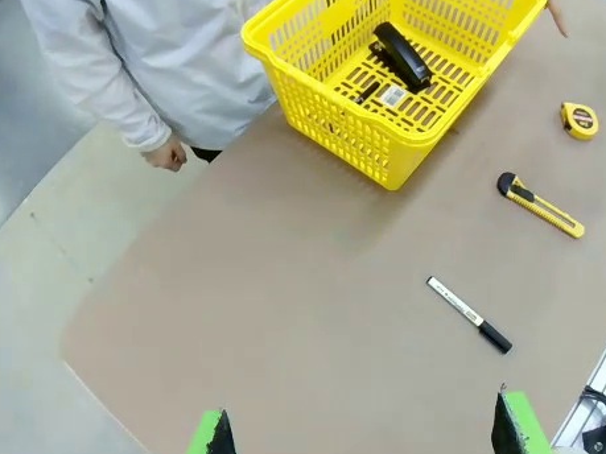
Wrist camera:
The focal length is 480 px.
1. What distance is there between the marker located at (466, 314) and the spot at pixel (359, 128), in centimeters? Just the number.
26.3
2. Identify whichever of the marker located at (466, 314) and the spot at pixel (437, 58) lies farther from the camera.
spot at pixel (437, 58)
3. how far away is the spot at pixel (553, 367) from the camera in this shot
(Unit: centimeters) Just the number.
53.6
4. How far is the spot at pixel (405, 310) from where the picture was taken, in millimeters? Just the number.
577
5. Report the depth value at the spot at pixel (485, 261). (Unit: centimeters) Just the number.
59.6
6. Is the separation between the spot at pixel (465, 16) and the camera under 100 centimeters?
yes
